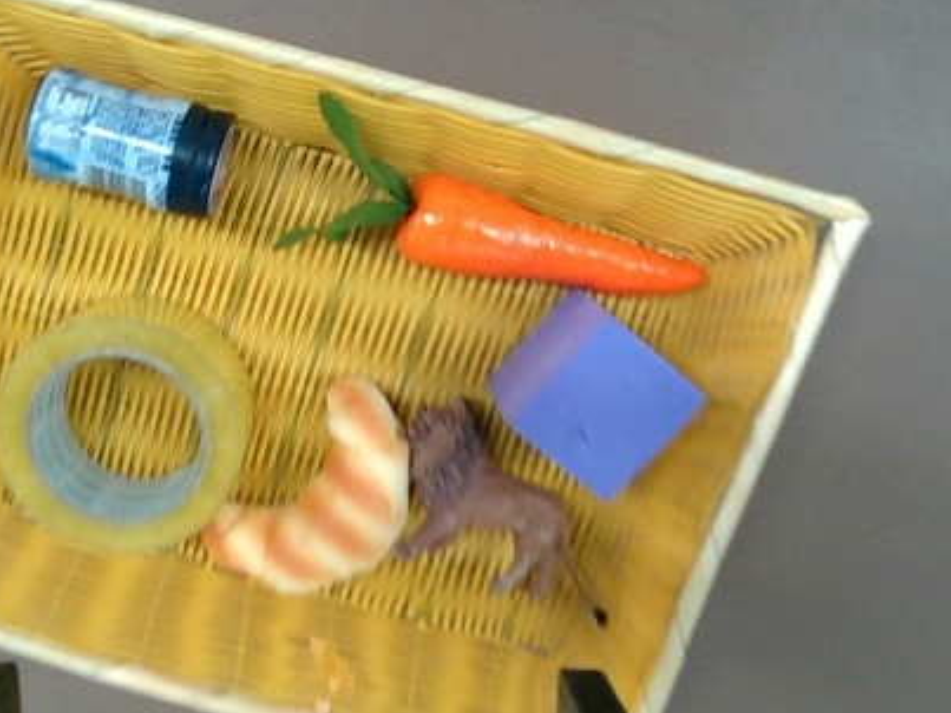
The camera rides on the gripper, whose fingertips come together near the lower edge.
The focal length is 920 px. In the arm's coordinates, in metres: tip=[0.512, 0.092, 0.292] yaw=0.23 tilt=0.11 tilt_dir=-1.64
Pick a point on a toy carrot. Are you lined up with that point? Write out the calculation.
Toy carrot: pixel (458, 225)
Spot straight below the gripper: (348, 349)
Error right in the image: about 0.050 m
Error up in the image: about 0.062 m
Image right, in the arm's axes = (cos(yaw), sin(yaw)) = (cos(0.23), sin(0.23)) = (0.974, 0.228)
Image up, in the arm's axes = (-sin(yaw), cos(yaw)) = (-0.228, 0.974)
Move = error right * image right + error up * image up = 0.050 * (0.974, 0.228) + 0.062 * (-0.228, 0.974) = (0.035, 0.072) m
New position = tip + move = (0.512, 0.092) + (0.035, 0.072) = (0.547, 0.164) m
Distance to move = sqrt(0.035^2 + 0.072^2) = 0.080 m
Lined up (within 0.02 m)? 0.080 >= 0.02, so no
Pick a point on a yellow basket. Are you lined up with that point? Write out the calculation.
Yellow basket: pixel (407, 662)
Spot straight below the gripper: (348, 349)
Error right in the image: about 0.028 m
Error up in the image: about -0.153 m
Image right, in the arm's axes = (cos(yaw), sin(yaw)) = (cos(0.23), sin(0.23)) = (0.974, 0.228)
Image up, in the arm's axes = (-sin(yaw), cos(yaw)) = (-0.228, 0.974)
Move = error right * image right + error up * image up = 0.028 * (0.974, 0.228) + (-0.153) * (-0.228, 0.974) = (0.062, -0.143) m
New position = tip + move = (0.512, 0.092) + (0.062, -0.143) = (0.574, -0.051) m
Distance to move = sqrt(0.062^2 + (-0.143)^2) = 0.156 m
Lined up (within 0.02 m)? 0.156 >= 0.02, so no
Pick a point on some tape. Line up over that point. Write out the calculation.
Tape: pixel (102, 508)
Spot straight below the gripper: (348, 349)
Error right in the image: about -0.113 m
Error up in the image: about -0.066 m
Image right, in the arm's axes = (cos(yaw), sin(yaw)) = (cos(0.23), sin(0.23)) = (0.974, 0.228)
Image up, in the arm's axes = (-sin(yaw), cos(yaw)) = (-0.228, 0.974)
Move = error right * image right + error up * image up = -0.113 * (0.974, 0.228) + (-0.066) * (-0.228, 0.974) = (-0.095, -0.090) m
New position = tip + move = (0.512, 0.092) + (-0.095, -0.090) = (0.417, 0.002) m
Distance to move = sqrt((-0.095)^2 + (-0.090)^2) = 0.131 m
Lined up before the move (within 0.02 m)? 0.131 >= 0.02, so no
